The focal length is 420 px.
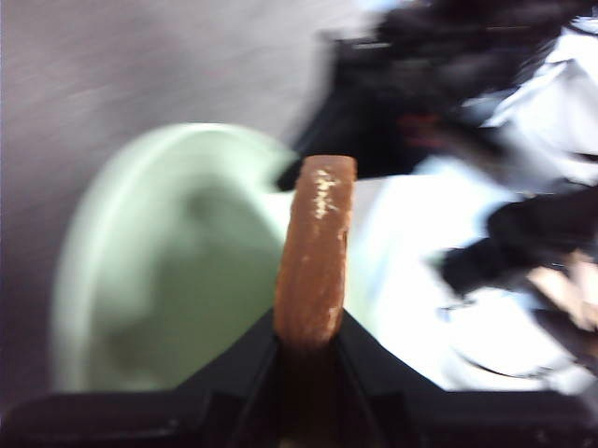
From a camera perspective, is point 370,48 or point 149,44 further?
point 149,44

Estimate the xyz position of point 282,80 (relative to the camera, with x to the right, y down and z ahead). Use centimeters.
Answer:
(-3.0, -18.4, 54.3)

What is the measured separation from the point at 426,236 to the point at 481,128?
1.138 ft

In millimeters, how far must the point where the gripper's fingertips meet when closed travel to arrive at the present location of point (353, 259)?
342

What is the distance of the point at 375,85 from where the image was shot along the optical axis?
0.780ft

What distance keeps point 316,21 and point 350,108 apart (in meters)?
0.482

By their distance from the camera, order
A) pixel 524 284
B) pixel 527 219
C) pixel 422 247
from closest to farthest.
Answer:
pixel 527 219 → pixel 524 284 → pixel 422 247

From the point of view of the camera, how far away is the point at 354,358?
90 millimetres

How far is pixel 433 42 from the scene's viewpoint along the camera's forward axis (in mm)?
220

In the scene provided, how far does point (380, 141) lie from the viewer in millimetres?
247

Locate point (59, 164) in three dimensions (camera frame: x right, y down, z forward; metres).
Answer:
(-0.193, -0.047, 0.334)

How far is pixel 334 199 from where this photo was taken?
111 millimetres

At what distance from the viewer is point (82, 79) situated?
382 millimetres

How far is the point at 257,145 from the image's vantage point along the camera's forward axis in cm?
28.6

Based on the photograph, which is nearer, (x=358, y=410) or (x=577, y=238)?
(x=358, y=410)

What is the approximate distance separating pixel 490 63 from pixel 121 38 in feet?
1.206

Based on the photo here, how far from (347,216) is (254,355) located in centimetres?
4.1

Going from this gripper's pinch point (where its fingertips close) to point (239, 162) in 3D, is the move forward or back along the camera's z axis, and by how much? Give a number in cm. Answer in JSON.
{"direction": "forward", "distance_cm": 13.0}

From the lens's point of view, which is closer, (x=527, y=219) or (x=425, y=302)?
(x=527, y=219)

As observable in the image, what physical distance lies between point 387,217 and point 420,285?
9.4cm

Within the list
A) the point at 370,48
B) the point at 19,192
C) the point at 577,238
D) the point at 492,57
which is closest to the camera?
the point at 492,57

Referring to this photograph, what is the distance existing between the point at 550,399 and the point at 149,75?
1.481 ft

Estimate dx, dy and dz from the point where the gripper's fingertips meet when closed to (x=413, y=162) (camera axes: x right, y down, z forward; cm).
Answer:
(6.3, -6.3, 11.5)

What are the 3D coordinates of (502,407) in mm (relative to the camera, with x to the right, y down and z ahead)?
(25, 23, 54)

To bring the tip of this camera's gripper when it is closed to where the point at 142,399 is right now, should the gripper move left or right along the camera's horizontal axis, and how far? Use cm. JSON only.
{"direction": "left", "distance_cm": 2.2}

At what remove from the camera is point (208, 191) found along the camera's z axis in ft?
0.842

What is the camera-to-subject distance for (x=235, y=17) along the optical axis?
552 mm
